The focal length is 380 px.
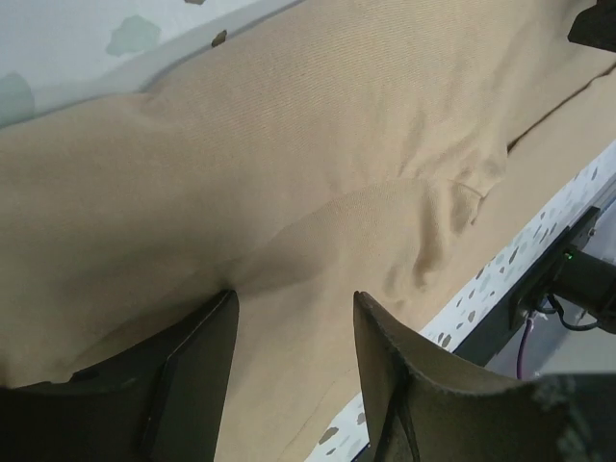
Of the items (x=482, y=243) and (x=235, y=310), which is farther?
(x=482, y=243)

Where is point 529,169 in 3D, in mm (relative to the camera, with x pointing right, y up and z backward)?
(162, 48, -280)

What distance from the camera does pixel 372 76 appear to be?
0.136 m

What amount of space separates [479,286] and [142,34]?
338 millimetres

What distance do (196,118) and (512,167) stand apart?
0.748 feet

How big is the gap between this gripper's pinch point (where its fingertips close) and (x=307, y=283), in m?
0.012

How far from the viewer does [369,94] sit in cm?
13.9

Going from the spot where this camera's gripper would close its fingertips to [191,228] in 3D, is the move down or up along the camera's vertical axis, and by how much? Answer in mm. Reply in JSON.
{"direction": "up", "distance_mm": 26}

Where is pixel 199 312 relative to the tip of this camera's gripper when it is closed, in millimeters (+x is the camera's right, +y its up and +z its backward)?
(-27, 1, 35)

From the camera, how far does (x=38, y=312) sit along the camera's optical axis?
101 millimetres

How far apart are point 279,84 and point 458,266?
0.201 m

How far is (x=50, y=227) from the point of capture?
92 millimetres

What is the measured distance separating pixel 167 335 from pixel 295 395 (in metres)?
0.114

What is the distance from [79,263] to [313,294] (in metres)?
0.091

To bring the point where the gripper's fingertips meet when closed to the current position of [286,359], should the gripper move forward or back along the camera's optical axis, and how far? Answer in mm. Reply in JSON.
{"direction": "forward", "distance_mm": 24}

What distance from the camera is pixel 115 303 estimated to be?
0.376 ft

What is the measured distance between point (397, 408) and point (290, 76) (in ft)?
0.316

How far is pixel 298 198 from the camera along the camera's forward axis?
5.47 inches

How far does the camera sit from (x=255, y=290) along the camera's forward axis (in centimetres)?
14.6

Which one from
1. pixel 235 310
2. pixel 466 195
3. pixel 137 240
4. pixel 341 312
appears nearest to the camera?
pixel 137 240

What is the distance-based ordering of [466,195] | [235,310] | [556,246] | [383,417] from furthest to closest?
1. [556,246]
2. [466,195]
3. [235,310]
4. [383,417]

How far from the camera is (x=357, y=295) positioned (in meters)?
0.138

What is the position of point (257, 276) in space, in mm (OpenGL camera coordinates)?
(-22, -16, -143)

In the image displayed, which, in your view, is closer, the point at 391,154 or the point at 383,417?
the point at 383,417

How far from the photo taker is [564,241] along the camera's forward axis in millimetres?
465

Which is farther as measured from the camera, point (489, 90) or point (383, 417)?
point (489, 90)

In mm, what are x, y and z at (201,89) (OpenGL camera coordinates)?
(-31, 40, -103)
